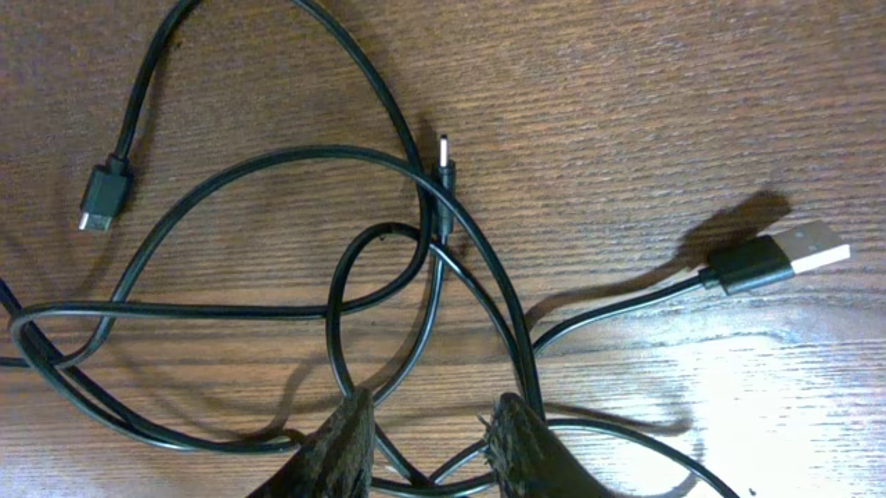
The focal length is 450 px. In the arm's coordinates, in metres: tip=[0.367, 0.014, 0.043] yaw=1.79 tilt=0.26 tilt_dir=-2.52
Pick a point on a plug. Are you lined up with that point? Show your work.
Plug: at (108, 184)
Where the gripper would land: (456, 323)
Offset right in the picture ≈ -0.114 m
Offset up in the picture ≈ 0.044 m
Picture right, in the arm's axes = (cos(yaw), sin(yaw)) = (cos(1.79), sin(1.79)) = (-0.217, 0.976)
Picture up, in the arm's axes = (-sin(yaw), cos(yaw)) = (-0.976, -0.217)
Move = offset right × picture right + offset up × picture up = -0.114 × (-0.217, 0.976) + 0.044 × (-0.976, -0.217) = (-0.018, -0.121) m
Goal = tip + move = (0.367, 0.014) + (-0.018, -0.121) = (0.349, -0.107) m
Distance to move = √((-0.018)² + (-0.121)²) = 0.122 m
Lined up (within 0.02 m)? 0.122 ≥ 0.02, so no
